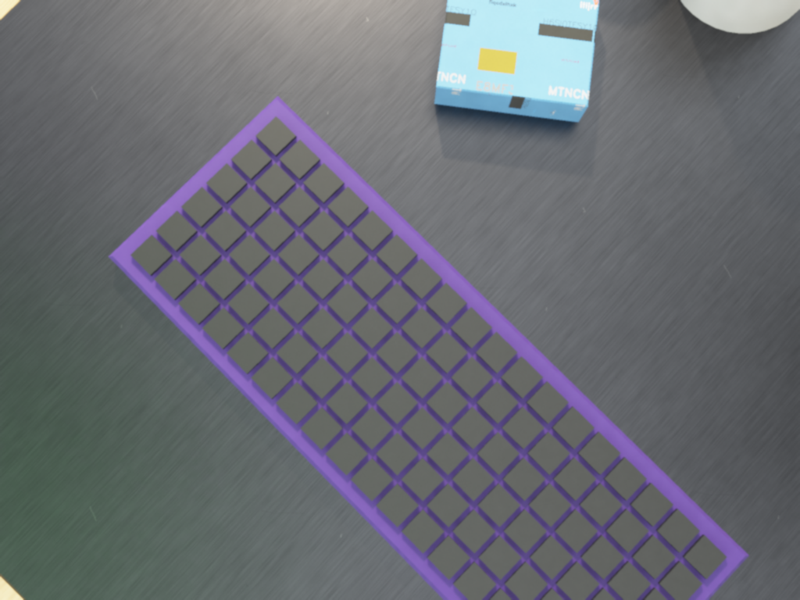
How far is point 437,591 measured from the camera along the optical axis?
46.5 centimetres

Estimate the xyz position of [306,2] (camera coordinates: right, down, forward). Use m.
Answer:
(-0.055, -0.175, 0.520)

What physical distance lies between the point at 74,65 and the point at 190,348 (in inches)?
7.09

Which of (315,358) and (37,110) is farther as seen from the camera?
(37,110)

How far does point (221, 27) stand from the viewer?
0.52 metres

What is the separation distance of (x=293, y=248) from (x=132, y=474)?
15.2cm

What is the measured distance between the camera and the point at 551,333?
0.49 meters

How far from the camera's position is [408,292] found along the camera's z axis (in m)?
0.48

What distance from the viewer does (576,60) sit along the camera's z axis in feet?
1.60

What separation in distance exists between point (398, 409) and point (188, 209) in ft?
0.52

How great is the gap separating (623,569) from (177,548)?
23.8 cm

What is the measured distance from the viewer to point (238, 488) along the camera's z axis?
1.589 ft

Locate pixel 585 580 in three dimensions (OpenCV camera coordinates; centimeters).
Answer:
(9.7, 14.6, 46.2)

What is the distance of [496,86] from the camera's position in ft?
1.59

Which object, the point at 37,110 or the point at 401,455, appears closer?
the point at 401,455

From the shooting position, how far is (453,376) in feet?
1.56

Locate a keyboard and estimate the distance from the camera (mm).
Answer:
(412, 384), 475 mm
